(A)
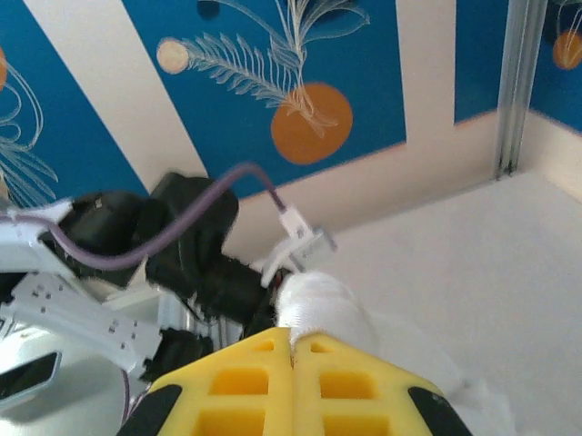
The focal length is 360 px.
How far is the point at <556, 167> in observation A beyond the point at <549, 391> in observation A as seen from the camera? 24.3 cm
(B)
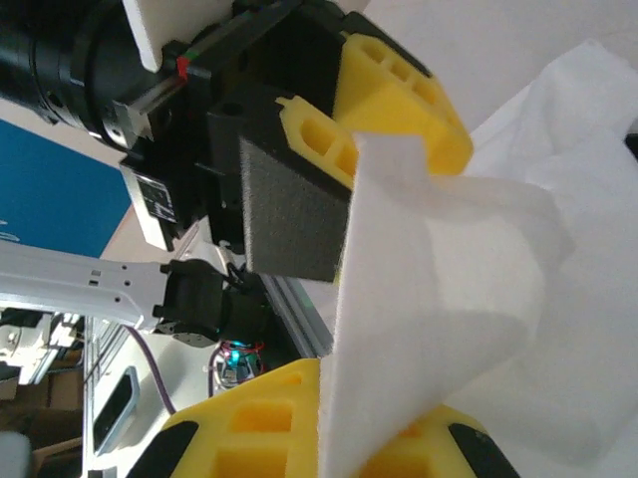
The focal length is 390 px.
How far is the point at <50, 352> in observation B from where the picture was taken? 112.7 cm
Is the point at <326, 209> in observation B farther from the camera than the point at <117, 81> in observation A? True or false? false
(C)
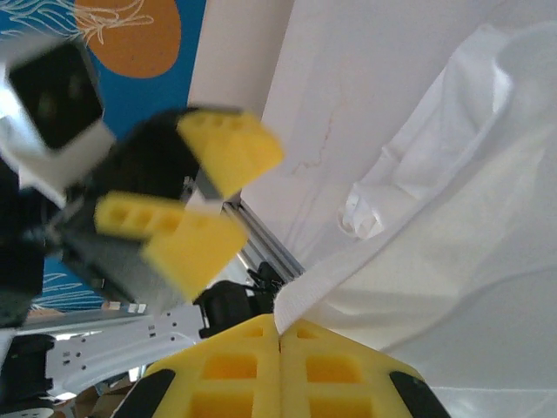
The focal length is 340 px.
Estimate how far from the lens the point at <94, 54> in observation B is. 13.1 cm
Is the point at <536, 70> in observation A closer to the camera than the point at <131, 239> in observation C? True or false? false
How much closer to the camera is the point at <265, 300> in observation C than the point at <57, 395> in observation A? 14.2 cm
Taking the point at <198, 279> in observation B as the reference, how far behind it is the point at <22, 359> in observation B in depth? 67.9 cm
